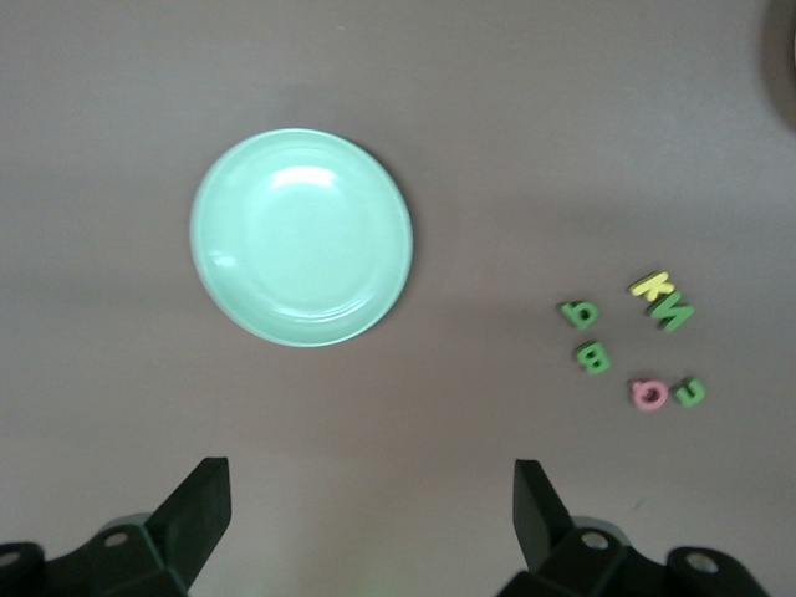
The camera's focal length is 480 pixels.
Operator: distance left right from fingers to the green plate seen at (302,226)?
Robot: left by 84mm
Operator: Which way is the green letter seen at (592,357) from the fingertips, left or right, and how far?
Robot: right by 200mm
Operator: Distance the end effector must still advance to draw level with the green plate?
Robot: 302mm
Operator: How far ahead along the tool axis is the green letter seen at (592,357) from the TCP?
Robot: 315mm
